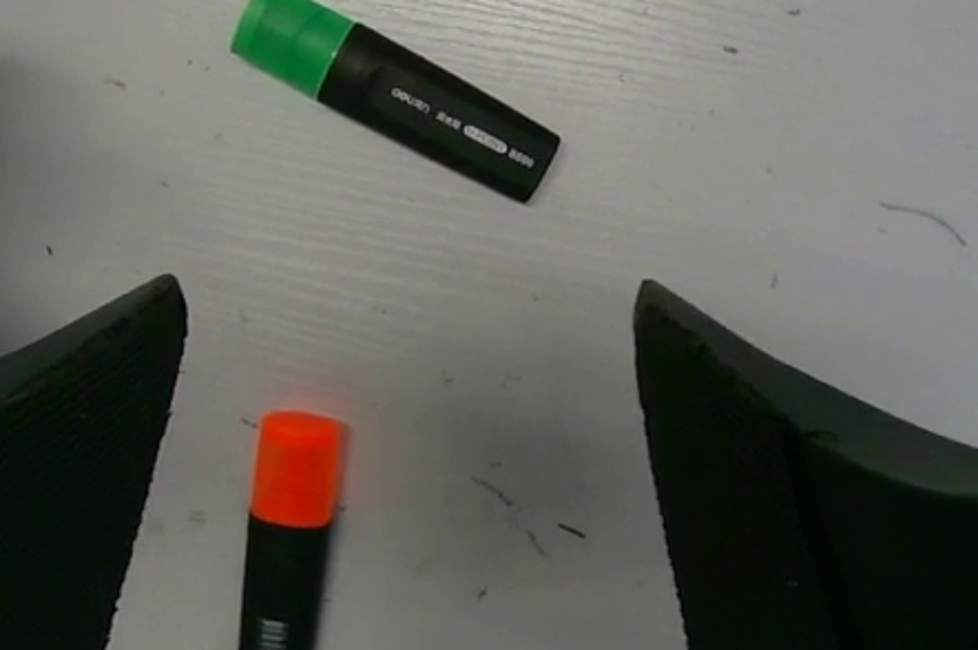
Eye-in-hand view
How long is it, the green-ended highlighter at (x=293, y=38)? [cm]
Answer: 10
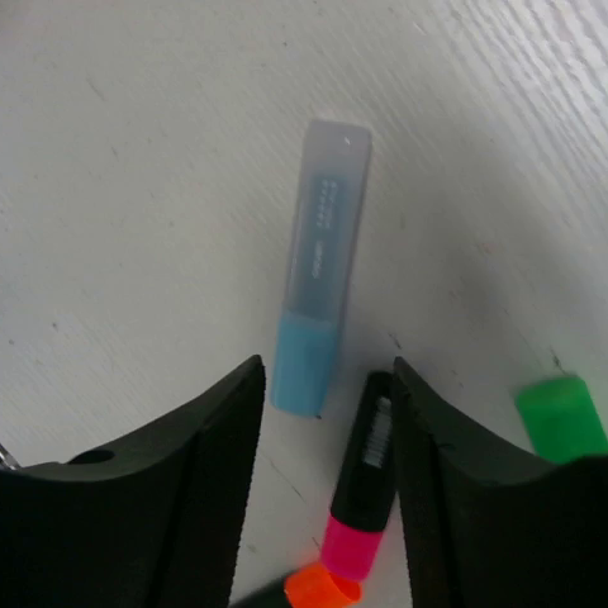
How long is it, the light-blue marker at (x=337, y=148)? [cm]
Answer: 12
